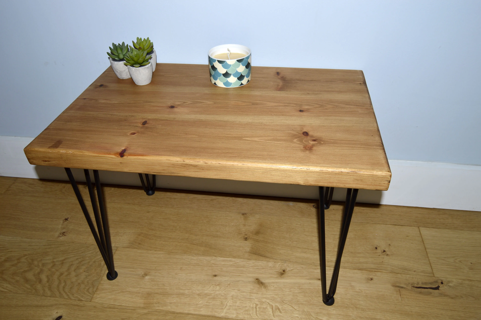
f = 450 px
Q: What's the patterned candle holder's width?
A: 120 millimeters
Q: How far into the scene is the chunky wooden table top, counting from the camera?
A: 994 millimeters
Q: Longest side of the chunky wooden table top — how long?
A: 721 millimeters
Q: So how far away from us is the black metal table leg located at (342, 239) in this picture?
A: 1033 millimeters
